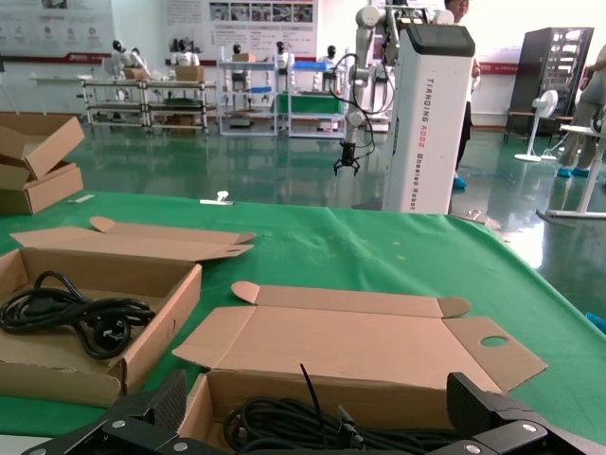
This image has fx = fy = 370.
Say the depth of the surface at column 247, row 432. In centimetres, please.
26.9 cm
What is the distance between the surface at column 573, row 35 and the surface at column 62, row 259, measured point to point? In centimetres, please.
536.9 cm
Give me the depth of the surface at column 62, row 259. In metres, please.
0.480 m
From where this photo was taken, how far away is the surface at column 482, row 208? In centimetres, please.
283.3 cm
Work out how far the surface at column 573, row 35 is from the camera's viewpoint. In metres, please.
4.092 m
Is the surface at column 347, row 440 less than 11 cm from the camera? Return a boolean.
false
